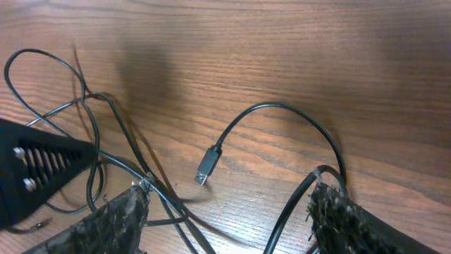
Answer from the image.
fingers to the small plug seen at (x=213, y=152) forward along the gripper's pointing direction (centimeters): 14
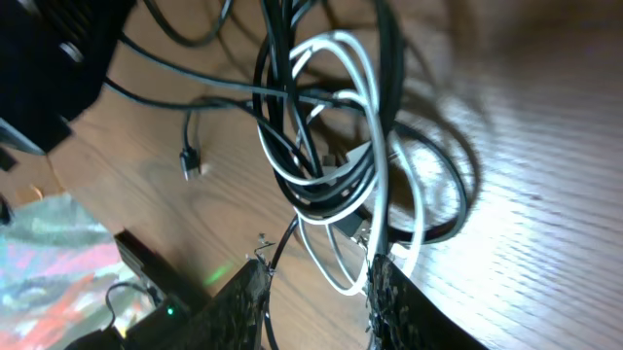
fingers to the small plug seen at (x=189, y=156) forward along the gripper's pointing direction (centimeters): 18
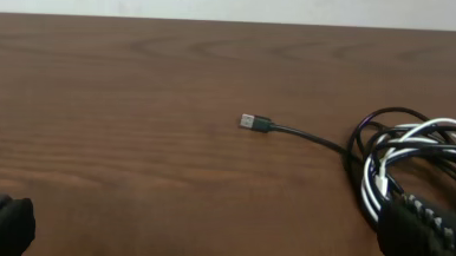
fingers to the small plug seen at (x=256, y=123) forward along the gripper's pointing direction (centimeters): 26
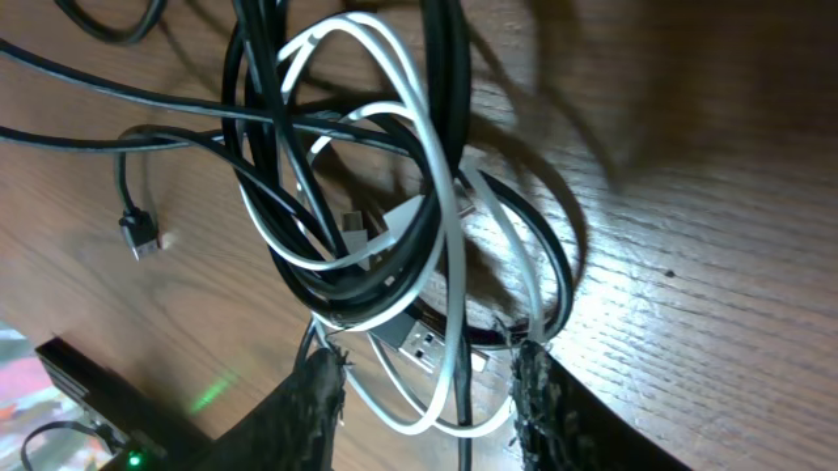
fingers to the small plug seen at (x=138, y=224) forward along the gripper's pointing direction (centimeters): 13
